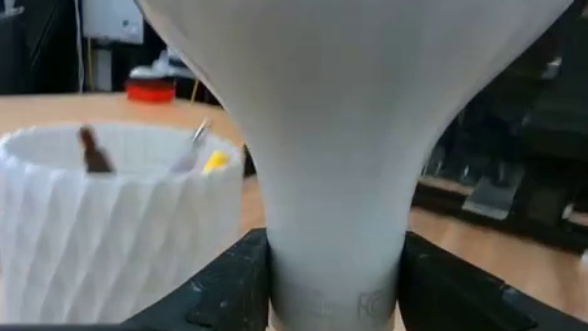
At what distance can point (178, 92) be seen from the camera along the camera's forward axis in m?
2.358

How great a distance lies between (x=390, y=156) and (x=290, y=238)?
0.028 metres

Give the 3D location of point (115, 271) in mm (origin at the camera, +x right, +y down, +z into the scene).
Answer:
(-78, 46, 174)

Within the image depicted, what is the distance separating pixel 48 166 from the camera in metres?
0.222

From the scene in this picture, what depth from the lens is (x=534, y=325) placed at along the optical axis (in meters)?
0.057

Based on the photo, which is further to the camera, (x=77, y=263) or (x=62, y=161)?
(x=62, y=161)

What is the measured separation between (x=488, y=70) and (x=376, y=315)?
5.8 centimetres

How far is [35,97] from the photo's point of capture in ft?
3.406

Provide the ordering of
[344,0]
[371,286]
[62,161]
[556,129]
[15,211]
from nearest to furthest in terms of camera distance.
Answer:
1. [344,0]
2. [371,286]
3. [15,211]
4. [62,161]
5. [556,129]

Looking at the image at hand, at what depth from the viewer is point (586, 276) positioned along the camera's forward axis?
40.7 centimetres

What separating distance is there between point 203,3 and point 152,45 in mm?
3990

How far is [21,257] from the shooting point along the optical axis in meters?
0.177

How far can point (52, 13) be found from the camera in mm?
3386

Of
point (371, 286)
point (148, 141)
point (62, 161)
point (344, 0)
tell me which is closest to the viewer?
point (344, 0)

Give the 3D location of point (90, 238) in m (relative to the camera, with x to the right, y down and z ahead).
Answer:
(-0.087, 0.031, 0.169)

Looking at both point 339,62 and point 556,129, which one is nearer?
point 339,62

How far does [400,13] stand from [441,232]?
0.447m

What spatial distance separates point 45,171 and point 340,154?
139 mm

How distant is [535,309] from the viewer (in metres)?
0.063

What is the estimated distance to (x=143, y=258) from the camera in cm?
17.4

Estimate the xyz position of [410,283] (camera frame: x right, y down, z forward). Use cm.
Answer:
(2.5, 2.5, 8.7)

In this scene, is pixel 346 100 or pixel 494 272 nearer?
pixel 346 100

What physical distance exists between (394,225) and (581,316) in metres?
0.347
